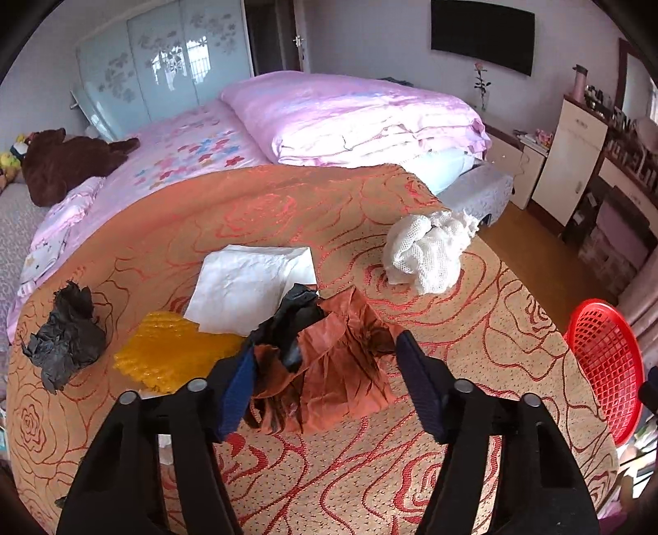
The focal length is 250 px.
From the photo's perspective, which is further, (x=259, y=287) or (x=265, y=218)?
(x=265, y=218)

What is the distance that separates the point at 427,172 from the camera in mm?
700

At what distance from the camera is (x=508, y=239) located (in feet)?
3.358

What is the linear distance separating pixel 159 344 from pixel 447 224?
0.198 m

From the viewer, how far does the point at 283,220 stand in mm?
222

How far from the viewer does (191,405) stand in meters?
0.062

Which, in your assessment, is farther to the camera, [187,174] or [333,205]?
[187,174]

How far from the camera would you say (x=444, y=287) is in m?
0.149

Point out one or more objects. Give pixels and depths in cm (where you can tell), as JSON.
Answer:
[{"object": "white sheet", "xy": [246, 283], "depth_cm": 13.6}, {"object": "orange paper", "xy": [340, 371], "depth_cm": 9.8}, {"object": "red basket", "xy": [605, 366]}, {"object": "yellow wrapper", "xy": [163, 354], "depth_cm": 11.2}]

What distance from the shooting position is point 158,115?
2216 mm

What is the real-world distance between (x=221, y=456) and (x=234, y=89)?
5.444 feet

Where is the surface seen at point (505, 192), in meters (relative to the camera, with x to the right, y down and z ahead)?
(0.790, -0.364, 0.896)

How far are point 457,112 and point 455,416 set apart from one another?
938 millimetres

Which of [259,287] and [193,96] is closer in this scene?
[259,287]

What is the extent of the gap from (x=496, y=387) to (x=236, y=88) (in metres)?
1.713

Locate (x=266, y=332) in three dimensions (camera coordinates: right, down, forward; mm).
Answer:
(-24, 23, 95)

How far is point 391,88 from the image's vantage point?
29.92 inches

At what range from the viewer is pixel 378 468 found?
0.323 ft
